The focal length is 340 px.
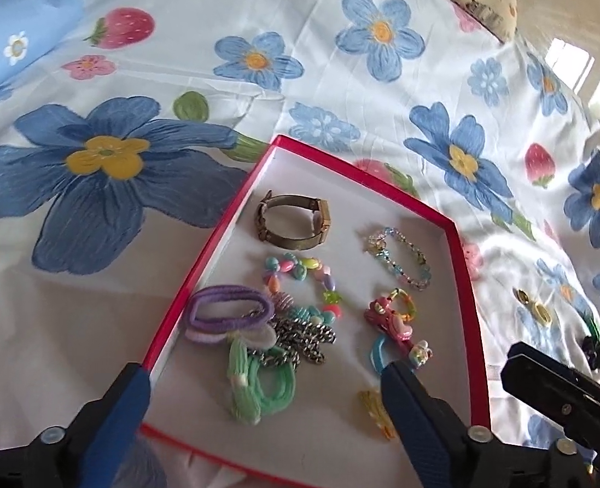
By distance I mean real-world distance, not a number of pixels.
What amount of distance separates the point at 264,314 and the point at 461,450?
135 mm

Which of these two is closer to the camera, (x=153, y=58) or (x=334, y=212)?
(x=334, y=212)

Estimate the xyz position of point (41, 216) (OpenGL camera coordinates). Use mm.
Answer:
(-202, 27, -209)

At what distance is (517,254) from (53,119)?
66.7cm

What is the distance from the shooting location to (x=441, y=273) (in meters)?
0.311

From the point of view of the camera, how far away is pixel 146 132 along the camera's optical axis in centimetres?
32.0

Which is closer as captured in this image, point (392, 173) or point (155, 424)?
point (155, 424)

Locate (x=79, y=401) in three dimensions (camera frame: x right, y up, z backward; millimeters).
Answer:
(-117, -82, -137)

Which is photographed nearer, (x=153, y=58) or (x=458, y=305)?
(x=458, y=305)

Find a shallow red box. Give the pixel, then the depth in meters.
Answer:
[467,295], 0.273 meters

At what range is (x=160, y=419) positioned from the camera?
0.445ft

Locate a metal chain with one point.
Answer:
(304, 341)

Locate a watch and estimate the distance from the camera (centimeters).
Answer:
(293, 224), 27.5 centimeters

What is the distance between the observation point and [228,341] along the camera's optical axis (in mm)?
170

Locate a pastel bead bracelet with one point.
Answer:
(304, 283)

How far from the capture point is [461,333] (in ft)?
0.832

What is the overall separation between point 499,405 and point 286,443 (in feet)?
0.647

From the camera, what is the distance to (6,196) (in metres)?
0.200

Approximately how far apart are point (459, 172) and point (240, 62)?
0.437m

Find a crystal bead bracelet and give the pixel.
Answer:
(401, 256)

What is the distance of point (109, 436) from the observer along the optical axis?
0.065m

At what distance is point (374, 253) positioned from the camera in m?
0.294
